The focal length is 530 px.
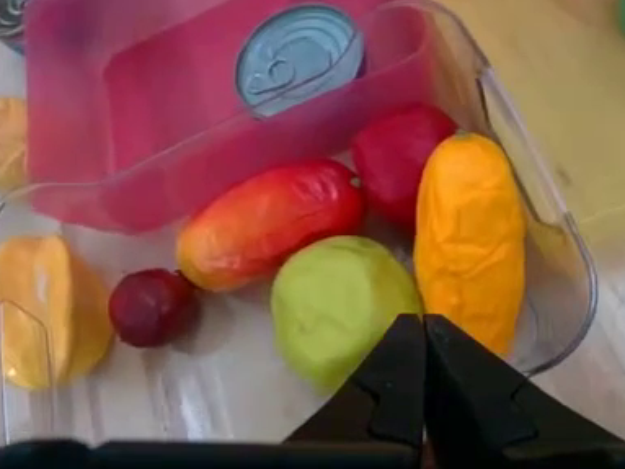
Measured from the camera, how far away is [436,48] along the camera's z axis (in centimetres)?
27.2

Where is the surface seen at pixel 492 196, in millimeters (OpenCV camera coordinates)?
(72, -15, 207)

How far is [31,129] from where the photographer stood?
1.164 ft

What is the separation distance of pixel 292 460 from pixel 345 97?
26.6 cm

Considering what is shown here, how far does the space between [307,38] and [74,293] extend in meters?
0.212

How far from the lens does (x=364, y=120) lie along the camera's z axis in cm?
30.3

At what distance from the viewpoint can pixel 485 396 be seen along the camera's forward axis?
67 mm

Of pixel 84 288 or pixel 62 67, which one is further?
pixel 62 67

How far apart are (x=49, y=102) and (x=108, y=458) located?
399 millimetres

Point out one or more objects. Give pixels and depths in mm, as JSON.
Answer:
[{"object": "red apple", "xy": [403, 154], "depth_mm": 259}, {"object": "green fruit", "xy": [345, 308], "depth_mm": 234}, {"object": "small red fruit", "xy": [154, 303], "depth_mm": 313}, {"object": "red-orange mango", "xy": [270, 221], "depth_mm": 281}, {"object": "orange fruit", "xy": [469, 242], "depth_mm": 210}]

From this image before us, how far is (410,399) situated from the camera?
0.220 ft

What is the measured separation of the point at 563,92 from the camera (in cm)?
30.0

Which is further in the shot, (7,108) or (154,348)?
(7,108)

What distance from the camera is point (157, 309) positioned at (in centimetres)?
31.2

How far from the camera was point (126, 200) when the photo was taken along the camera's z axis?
1.074ft

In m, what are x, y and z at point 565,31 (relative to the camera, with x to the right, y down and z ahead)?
(0.156, -0.125, 0.311)

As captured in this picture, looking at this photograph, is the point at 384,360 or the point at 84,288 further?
the point at 84,288

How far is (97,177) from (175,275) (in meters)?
0.114
